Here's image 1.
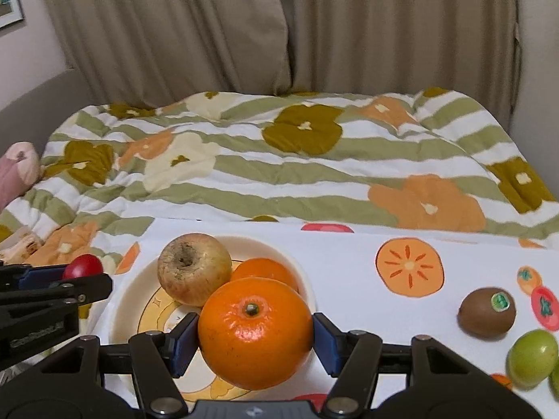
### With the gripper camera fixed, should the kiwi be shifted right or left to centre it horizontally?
Left

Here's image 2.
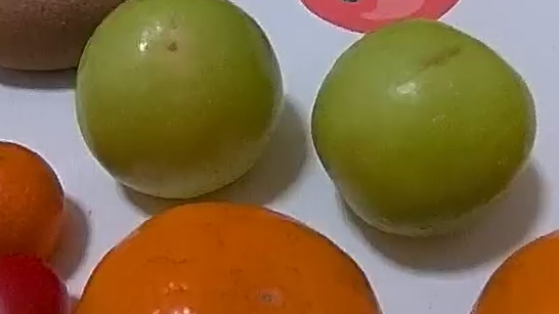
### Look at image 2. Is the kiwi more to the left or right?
Left

